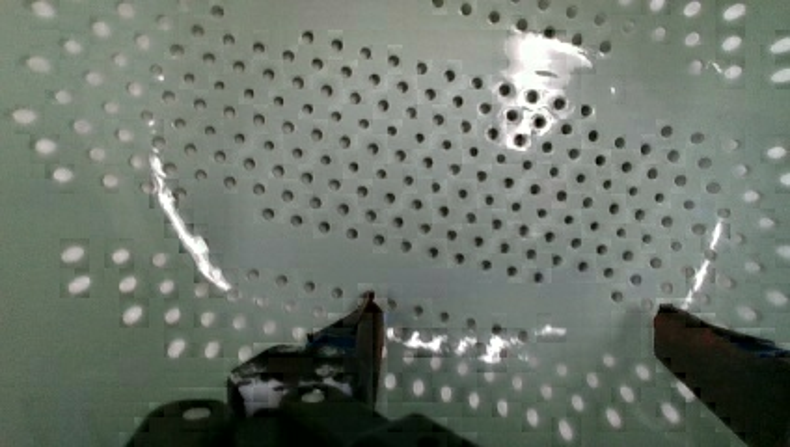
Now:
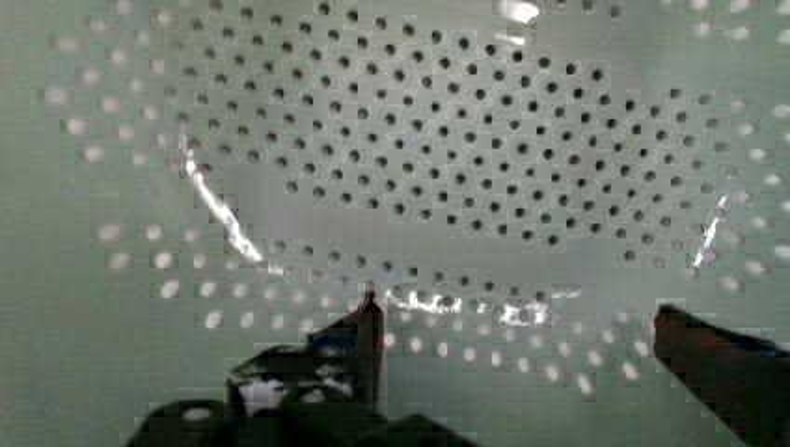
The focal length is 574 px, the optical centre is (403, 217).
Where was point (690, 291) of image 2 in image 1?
out of view
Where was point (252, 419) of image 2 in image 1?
on the gripper
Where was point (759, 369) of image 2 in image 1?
on the gripper
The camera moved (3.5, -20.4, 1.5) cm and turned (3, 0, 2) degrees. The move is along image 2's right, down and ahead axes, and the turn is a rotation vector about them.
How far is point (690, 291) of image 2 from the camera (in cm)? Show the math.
Same point in image 1: out of view, so can't triangulate
Depth ~ 19.0 cm
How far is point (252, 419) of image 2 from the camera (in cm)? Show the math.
Same point in image 1: it moves with the camera, so can't triangulate
Depth ~ 10.3 cm
